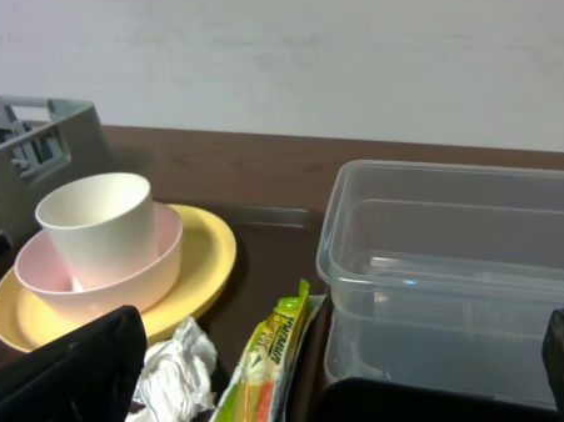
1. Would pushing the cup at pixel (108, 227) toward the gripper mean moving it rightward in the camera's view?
yes
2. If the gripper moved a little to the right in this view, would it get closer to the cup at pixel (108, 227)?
no
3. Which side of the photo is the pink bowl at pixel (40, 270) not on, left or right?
right
